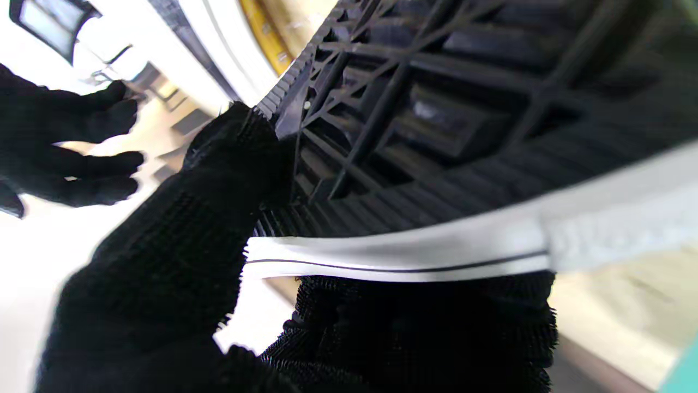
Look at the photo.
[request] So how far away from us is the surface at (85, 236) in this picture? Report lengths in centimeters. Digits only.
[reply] 64.5
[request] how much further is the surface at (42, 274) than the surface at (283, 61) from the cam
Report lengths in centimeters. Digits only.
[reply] 38.1
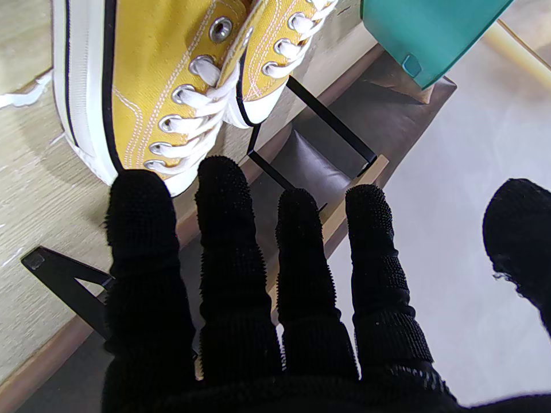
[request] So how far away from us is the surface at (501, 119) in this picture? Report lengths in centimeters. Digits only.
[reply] 68.7
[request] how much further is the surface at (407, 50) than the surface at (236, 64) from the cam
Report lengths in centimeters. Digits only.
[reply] 26.8
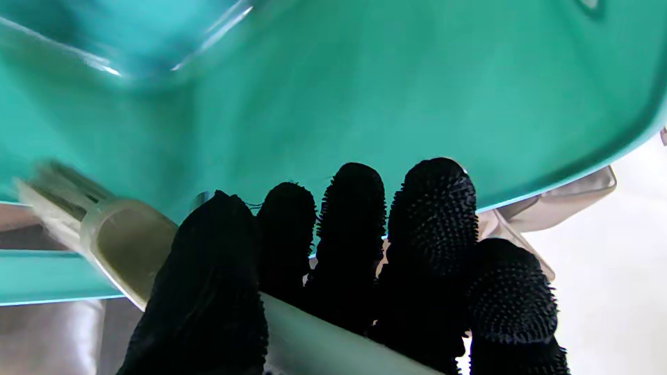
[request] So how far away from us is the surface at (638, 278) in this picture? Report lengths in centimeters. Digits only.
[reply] 37.4
